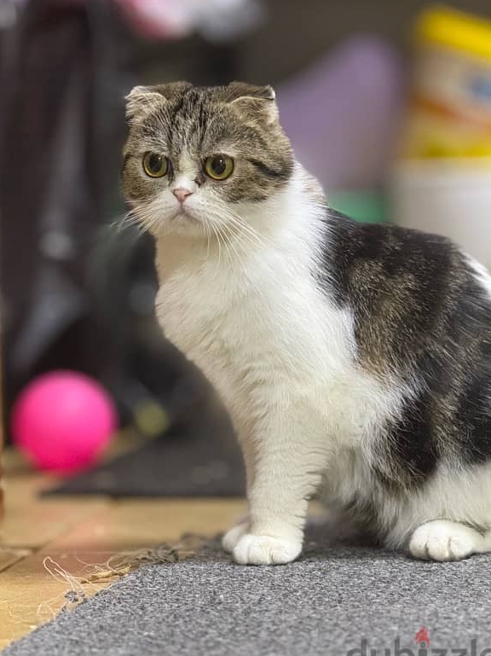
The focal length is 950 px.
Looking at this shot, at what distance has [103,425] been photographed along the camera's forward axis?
2446 mm

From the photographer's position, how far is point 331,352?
130 centimetres

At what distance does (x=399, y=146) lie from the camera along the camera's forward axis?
321 centimetres

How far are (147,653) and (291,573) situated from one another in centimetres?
32

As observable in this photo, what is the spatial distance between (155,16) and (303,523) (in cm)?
193

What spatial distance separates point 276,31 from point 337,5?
0.25 m

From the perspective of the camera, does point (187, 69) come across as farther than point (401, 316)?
Yes

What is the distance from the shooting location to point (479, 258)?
296 centimetres

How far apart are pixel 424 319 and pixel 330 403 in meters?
0.18

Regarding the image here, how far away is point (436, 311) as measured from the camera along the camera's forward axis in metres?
1.34

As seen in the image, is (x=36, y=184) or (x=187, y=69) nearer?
(x=36, y=184)

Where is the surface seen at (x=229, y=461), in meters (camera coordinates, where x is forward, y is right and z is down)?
(2.47, -0.04, 0.35)

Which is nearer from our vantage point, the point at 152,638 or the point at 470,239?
the point at 152,638

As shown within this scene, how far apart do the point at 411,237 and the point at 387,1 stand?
8.32 ft

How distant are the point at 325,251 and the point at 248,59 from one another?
8.36ft

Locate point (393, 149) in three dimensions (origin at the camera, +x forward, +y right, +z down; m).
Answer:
(3.30, 0.52, -0.62)

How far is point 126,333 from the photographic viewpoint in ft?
10.0

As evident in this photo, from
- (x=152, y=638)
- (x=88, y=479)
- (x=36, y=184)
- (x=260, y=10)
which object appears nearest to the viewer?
(x=152, y=638)

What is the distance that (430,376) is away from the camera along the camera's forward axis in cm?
131

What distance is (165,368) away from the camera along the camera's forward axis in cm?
311

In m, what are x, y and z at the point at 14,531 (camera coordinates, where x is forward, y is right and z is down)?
(1.78, -0.43, 0.38)

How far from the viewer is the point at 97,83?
2.75 meters

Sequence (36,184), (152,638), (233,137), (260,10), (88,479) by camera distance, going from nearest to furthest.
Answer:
(152,638) < (233,137) < (88,479) < (36,184) < (260,10)
